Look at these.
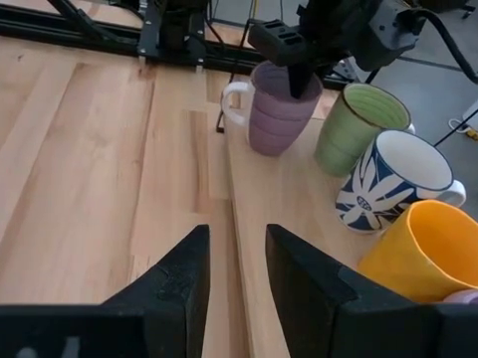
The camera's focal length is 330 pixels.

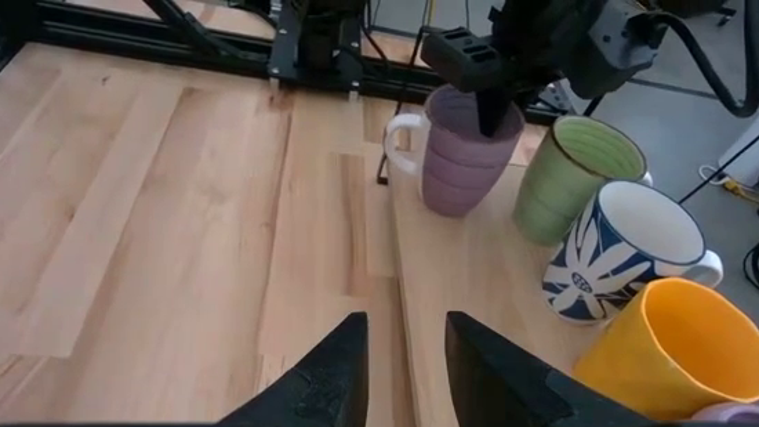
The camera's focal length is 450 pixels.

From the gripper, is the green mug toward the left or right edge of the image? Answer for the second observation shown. right
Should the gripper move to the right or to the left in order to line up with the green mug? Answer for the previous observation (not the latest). right
